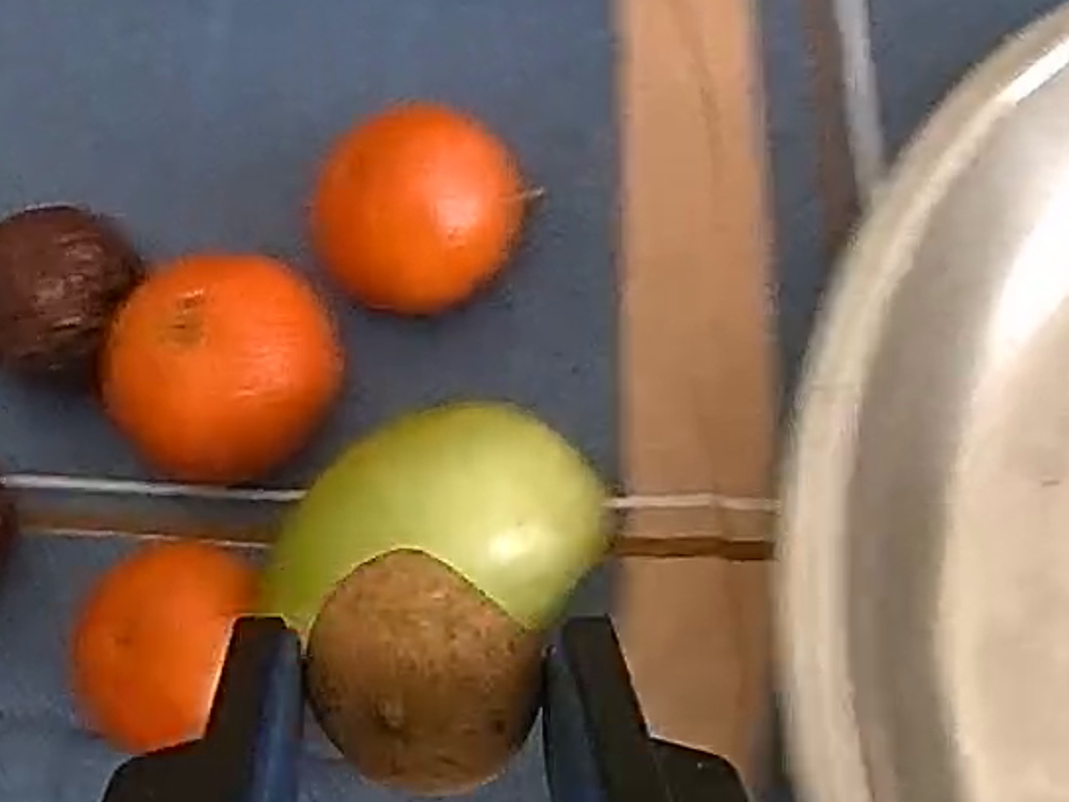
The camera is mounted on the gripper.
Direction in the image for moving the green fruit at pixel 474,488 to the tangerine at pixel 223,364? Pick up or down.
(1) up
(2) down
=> (1) up
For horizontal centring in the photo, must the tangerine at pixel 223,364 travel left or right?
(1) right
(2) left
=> (1) right
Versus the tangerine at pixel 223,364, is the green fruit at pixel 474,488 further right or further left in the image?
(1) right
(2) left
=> (1) right
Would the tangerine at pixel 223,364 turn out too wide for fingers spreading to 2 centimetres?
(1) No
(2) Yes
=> (2) Yes
